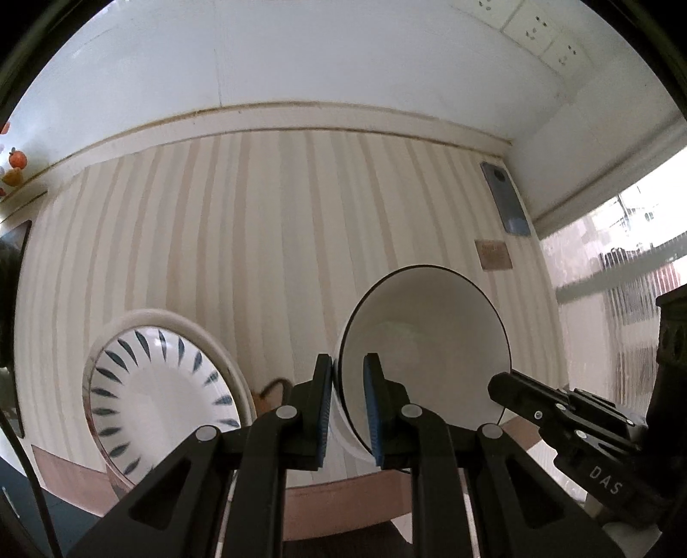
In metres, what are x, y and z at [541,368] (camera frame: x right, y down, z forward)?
(0.344, 0.130, 0.346)

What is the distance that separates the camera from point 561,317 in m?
0.448

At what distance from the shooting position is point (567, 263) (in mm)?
426

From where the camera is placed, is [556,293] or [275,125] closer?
[275,125]

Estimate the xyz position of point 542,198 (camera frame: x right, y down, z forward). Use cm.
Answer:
(42.7, -19.8, 41.8)

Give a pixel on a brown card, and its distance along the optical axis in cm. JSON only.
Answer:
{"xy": [493, 253], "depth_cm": 37.7}

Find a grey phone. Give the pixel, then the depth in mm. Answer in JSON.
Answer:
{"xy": [509, 201], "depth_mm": 424}

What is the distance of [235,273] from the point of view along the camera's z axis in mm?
277

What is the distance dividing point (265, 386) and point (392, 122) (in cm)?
42.9

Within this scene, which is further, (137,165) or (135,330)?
(137,165)

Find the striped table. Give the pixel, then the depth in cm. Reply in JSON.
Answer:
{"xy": [257, 240], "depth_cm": 29.1}

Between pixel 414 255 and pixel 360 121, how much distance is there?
0.785 feet

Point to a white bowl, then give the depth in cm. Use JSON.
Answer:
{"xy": [429, 338], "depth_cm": 15.8}

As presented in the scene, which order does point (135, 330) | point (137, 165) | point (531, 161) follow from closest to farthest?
point (135, 330)
point (137, 165)
point (531, 161)

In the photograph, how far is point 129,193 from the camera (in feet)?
0.856

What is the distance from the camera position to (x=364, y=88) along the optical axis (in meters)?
0.313

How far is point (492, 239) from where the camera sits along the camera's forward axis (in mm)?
385

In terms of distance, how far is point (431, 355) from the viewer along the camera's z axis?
157mm

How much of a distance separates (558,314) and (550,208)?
0.715ft

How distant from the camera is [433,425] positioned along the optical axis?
6.7cm

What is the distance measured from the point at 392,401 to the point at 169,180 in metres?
0.364
